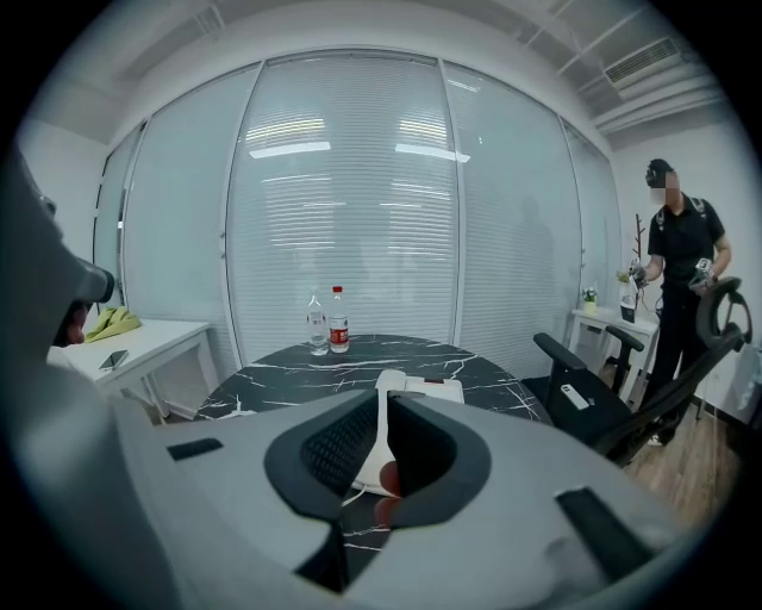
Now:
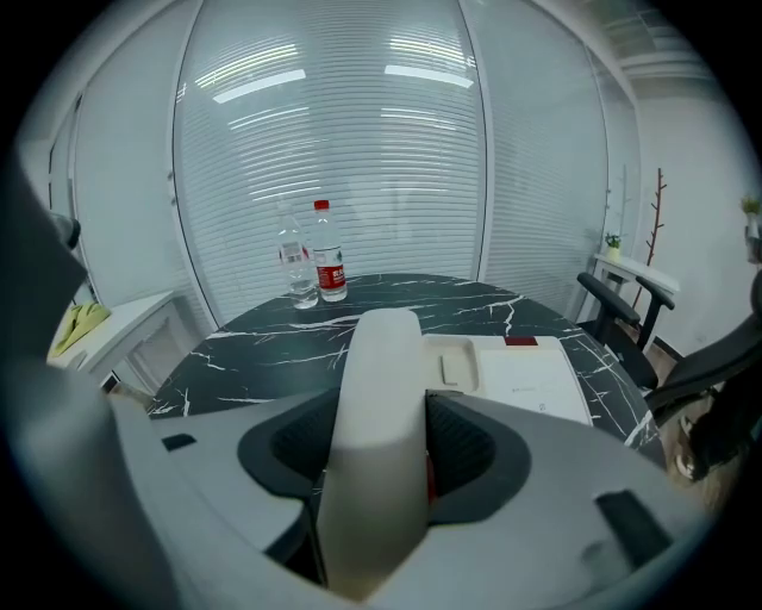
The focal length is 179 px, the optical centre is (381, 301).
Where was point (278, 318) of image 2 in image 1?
[299, 359]
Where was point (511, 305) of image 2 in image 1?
[463, 362]
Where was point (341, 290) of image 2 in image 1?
[344, 345]
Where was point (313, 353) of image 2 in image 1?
[323, 382]
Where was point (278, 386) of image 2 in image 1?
[302, 398]
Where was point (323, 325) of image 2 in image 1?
[331, 367]
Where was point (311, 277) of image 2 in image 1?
[325, 334]
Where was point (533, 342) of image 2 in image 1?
[442, 382]
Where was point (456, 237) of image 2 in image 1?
[435, 308]
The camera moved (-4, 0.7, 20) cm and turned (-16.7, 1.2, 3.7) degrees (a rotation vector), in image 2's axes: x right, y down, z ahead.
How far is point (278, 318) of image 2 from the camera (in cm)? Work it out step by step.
Same point in image 1: (299, 359)
Lens distortion: too large to triangulate
Estimated depth ≈ 35.6 cm
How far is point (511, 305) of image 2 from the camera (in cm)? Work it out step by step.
Same point in image 1: (463, 362)
Lens distortion: too large to triangulate
Estimated depth ≈ 35.9 cm
